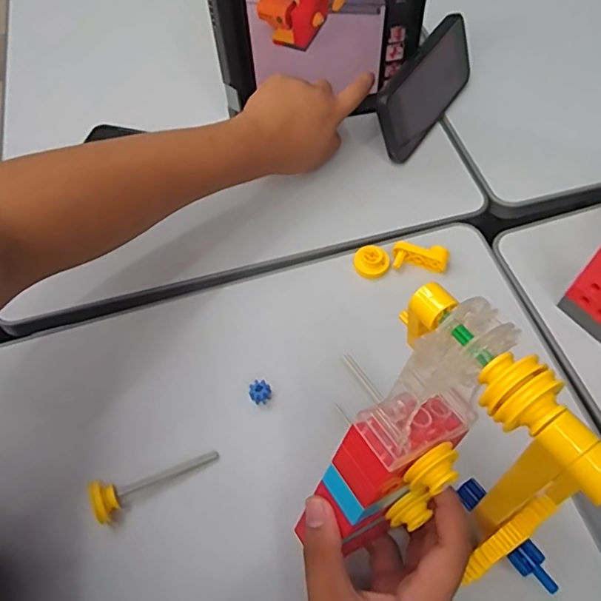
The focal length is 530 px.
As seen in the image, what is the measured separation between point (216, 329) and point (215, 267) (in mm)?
68

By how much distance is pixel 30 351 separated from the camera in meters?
0.475

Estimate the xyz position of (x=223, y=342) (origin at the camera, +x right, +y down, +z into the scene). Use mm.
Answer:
(-67, 37, 466)

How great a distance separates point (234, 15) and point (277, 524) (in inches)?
17.56

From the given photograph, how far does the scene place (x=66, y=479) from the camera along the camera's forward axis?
41.9 centimetres

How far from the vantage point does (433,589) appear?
0.291 meters

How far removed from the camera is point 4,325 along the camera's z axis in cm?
48.3

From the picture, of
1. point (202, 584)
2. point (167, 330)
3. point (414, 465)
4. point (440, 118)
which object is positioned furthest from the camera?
point (440, 118)

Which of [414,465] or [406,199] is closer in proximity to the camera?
[414,465]

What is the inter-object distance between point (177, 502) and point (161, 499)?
1.2 cm

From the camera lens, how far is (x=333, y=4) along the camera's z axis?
499 mm

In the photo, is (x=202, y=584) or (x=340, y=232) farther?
(x=340, y=232)

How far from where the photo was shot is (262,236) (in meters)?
0.529

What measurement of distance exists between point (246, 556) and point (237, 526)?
0.022 metres

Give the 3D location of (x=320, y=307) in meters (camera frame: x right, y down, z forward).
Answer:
(0.018, 0.006, 0.475)

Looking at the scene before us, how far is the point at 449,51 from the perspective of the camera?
0.571m

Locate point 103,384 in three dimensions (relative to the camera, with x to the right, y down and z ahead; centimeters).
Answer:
(-16.9, 7.2, 45.5)

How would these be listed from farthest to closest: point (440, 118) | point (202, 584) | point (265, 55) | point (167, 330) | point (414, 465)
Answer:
1. point (440, 118)
2. point (265, 55)
3. point (167, 330)
4. point (202, 584)
5. point (414, 465)

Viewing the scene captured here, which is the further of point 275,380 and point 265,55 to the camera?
point 265,55

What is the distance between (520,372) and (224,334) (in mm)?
299

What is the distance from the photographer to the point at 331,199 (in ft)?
1.815

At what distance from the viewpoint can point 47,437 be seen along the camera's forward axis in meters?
0.438

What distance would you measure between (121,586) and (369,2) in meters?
0.541
